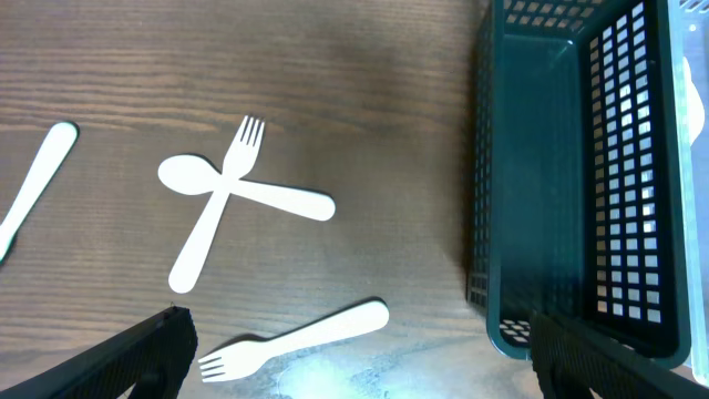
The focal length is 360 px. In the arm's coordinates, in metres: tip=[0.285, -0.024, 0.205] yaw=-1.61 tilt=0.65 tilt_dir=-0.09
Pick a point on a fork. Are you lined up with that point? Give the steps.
Fork: at (237, 360)
Going straight down, the gripper lands at: (345, 287)
Error right in the image ~ -0.087 m
Error up in the image ~ -0.059 m
Image right, in the arm's axes = (cos(yaw), sin(yaw)) = (cos(-1.61), sin(-1.61)) = (-0.039, -0.999)
Image up, in the arm's axes = (-sin(yaw), cos(yaw)) = (0.999, -0.039)
Move = error right * image right + error up * image up = -0.087 * (-0.039, -0.999) + (-0.059) * (0.999, -0.039) = (-0.056, 0.089) m
Goal = tip + move = (0.285, -0.024) + (-0.056, 0.089) = (0.229, 0.065) m
Length of the move = sqrt((-0.056)**2 + 0.089**2) = 0.105 m
Lined up (within 0.02 m)? 0.105 >= 0.02, so no
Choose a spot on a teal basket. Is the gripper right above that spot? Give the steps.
Teal basket: at (579, 239)
Going straight down, the gripper lands at: (345, 287)
Error right in the image ~ 0.207 m
Error up in the image ~ 0.043 m
Image right, in the arm's axes = (cos(yaw), sin(yaw)) = (cos(-1.61), sin(-1.61)) = (-0.039, -0.999)
Image up, in the arm's axes = (-sin(yaw), cos(yaw)) = (0.999, -0.039)
Move = error right * image right + error up * image up = 0.207 * (-0.039, -0.999) + 0.043 * (0.999, -0.039) = (0.035, -0.208) m
Goal = tip + move = (0.285, -0.024) + (0.035, -0.208) = (0.320, -0.232) m
Length of the move = sqrt(0.035**2 + (-0.208)**2) = 0.211 m
Lined up (within 0.02 m)? 0.211 >= 0.02, so no
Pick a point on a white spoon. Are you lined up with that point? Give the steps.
White spoon: at (188, 175)
Going straight down, the gripper lands at: (345, 287)
Error right in the image ~ -0.140 m
Error up in the image ~ 0.096 m
Image right, in the arm's axes = (cos(yaw), sin(yaw)) = (cos(-1.61), sin(-1.61)) = (-0.039, -0.999)
Image up, in the arm's axes = (-sin(yaw), cos(yaw)) = (0.999, -0.039)
Move = error right * image right + error up * image up = -0.140 * (-0.039, -0.999) + 0.096 * (0.999, -0.039) = (0.101, 0.136) m
Goal = tip + move = (0.285, -0.024) + (0.101, 0.136) = (0.386, 0.112) m
Length of the move = sqrt(0.101**2 + 0.136**2) = 0.169 m
Lined up (within 0.02 m)? 0.169 >= 0.02, so no
